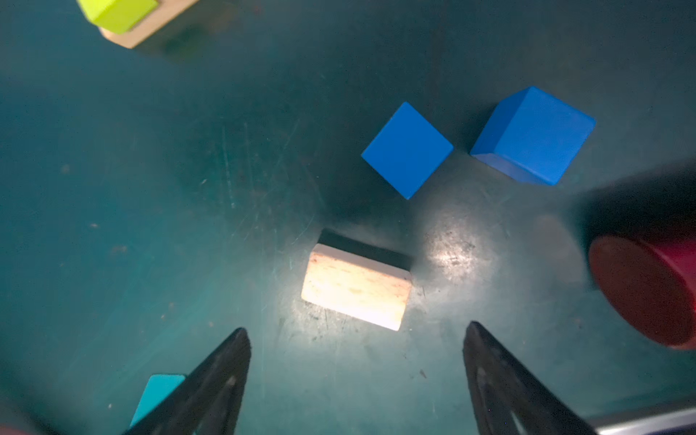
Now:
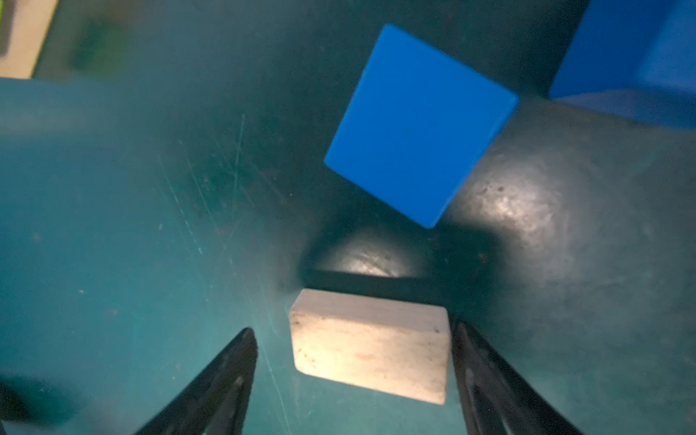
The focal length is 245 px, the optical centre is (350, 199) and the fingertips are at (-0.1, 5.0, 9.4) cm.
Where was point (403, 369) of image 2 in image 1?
[378, 302]
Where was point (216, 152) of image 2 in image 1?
[271, 137]
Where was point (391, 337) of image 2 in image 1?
[376, 278]
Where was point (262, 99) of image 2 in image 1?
[314, 113]
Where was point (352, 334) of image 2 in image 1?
[351, 273]
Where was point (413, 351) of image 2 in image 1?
[388, 290]
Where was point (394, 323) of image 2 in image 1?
[380, 270]
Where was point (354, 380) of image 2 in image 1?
[342, 308]
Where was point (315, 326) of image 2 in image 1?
[327, 264]
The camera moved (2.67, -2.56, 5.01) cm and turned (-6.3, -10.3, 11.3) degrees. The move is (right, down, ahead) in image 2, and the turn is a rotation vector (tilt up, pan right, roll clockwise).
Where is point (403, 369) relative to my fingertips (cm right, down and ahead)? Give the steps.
Same point in image 1: (378, 302)
Lens distortion: small
With the camera's turn undone = (378, 302) rotated by (6.3, 10.3, -11.3) degrees = (439, 264)
Parallax in y = 264 - 369 = -105 px
Pixels from centre = 264 - 199 = 65 px
Depth = (focal length · move down - pixels from centre · move ahead) / parallax = (245 · (-2.56) - 65 · 5.01) / (-105) = (-627.2 - 325.65) / (-105) = -952.85 / (-105) = 9.1 cm
Right of the camera ≈ 2.0 cm
Down from the camera ≈ 5.9 cm
From the fingertips = (right, down, depth) - fingertips = (2.0, 5.9, 9.1) - (-0.1, 5.0, 9.4) = (2.1, 0.9, -0.3) cm
Between the fingers? maybe
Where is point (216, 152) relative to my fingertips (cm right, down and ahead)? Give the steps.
Same point in image 1: (271, 137)
Lens distortion: small
With the camera's turn undone = (271, 137) rotated by (6.3, 10.3, -11.3) degrees = (303, 123)
Parallax in x = 303 - 216 = 87 px
Pixels from centre = 303 - 350 = -47 px
Depth = (focal length · move right - pixels from centre · move ahead) / parallax = (245 · 2.67 - (-47) · 5.01) / 87 = (654.15 - (-235.47)) / 87 = 889.62 / 87 = 10.2 cm
Right of the camera = (x - centre x) · depth / focal length = (216 - 350) · 10.2 / 245 = -5.6 cm
Down from the camera = (y - centre y) · depth / focal length = (152 - 199) · 10.2 / 245 = -2.0 cm
From the fingertips = (right, down, depth) - fingertips = (-5.6, -2.0, 10.2) - (-0.1, 5.0, 9.4) = (-5.5, -7.0, 0.8) cm
Between the fingers? no
